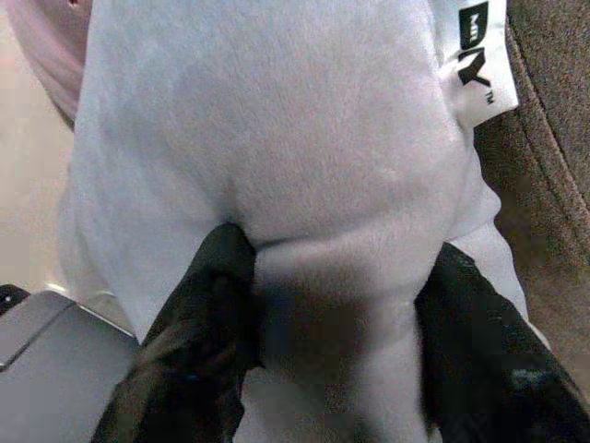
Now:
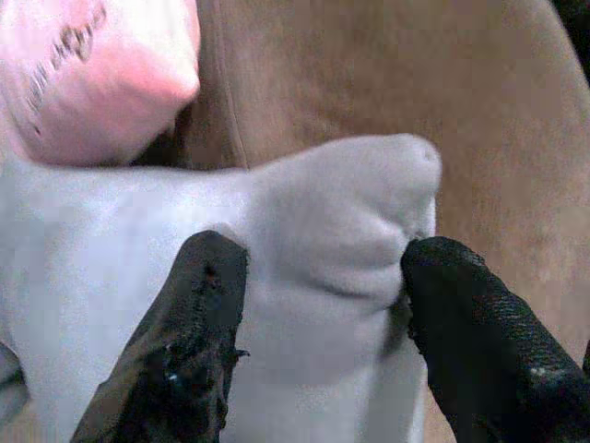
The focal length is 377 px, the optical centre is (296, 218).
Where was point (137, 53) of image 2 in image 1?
out of view
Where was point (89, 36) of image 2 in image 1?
out of view
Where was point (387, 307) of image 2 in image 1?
moved
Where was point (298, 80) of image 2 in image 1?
out of view
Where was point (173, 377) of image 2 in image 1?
on the gripper
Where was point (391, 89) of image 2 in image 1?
out of view
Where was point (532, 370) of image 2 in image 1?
on the gripper
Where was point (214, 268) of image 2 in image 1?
on the gripper
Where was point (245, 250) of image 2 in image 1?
moved
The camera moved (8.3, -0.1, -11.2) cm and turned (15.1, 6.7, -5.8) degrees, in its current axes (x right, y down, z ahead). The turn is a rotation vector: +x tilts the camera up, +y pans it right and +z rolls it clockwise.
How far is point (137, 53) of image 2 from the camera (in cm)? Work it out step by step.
Same point in image 1: out of view, so can't triangulate
Depth ≈ 23.8 cm
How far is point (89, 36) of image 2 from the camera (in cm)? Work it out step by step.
Same point in image 1: out of view, so can't triangulate
Depth ≈ 24.4 cm
